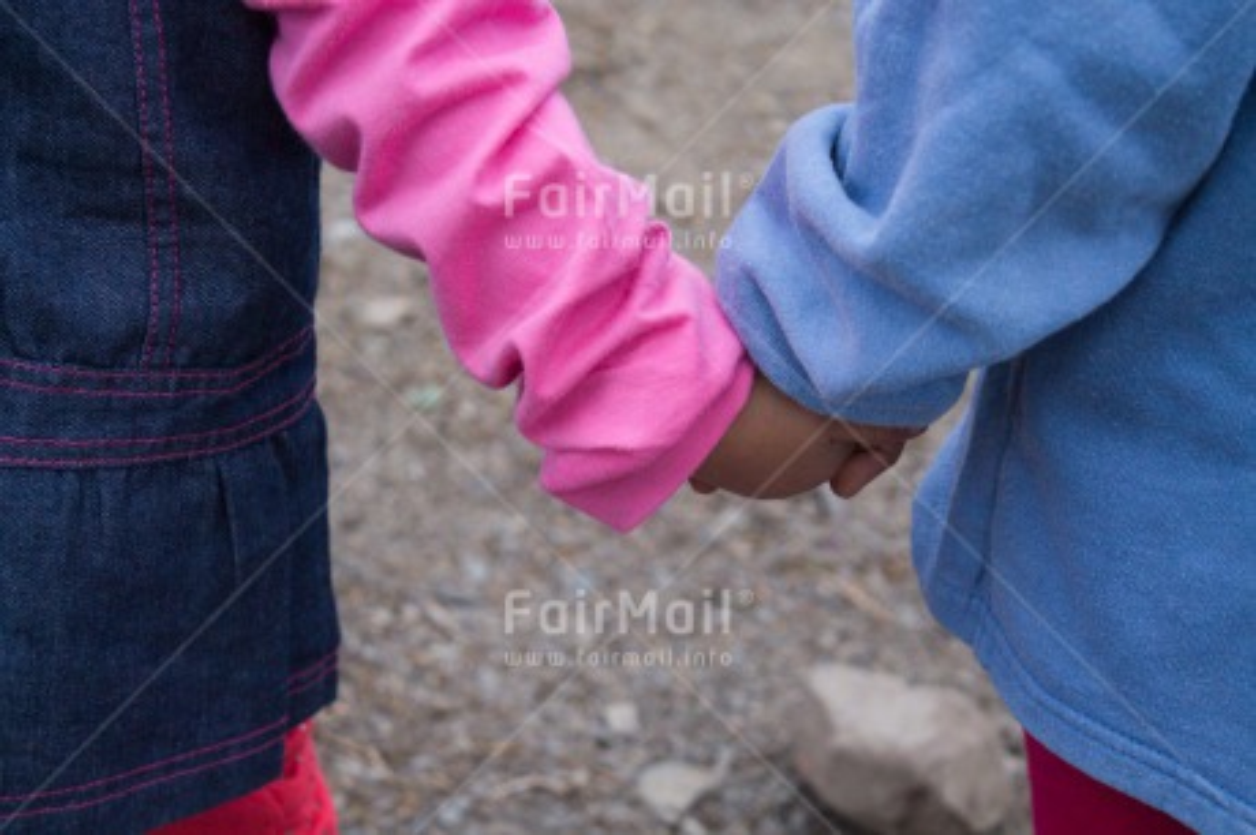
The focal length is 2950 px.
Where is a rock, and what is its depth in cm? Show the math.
Pixel: (675, 787)
Edges: (637, 792), (724, 770)
Size in pixels = √((724 - 637)² + (792 - 770)²) = 90 px
Real size ≈ 5.5 cm
Depth = focal length · real size / size in pixels = 2950 · 5.5 / 90 = 180.3 cm
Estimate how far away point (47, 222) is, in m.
1.238
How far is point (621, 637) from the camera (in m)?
1.923
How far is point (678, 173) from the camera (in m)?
2.479
